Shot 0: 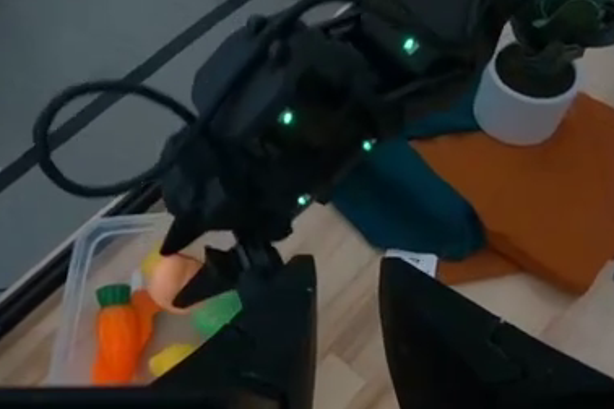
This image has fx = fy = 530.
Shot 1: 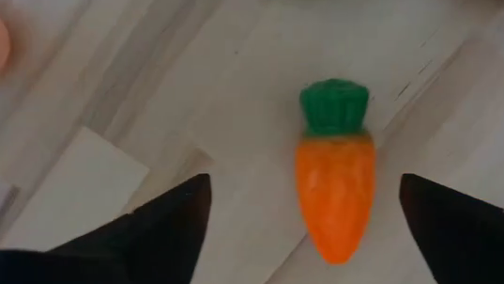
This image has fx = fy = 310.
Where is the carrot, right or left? Right.
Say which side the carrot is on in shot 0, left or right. Left.
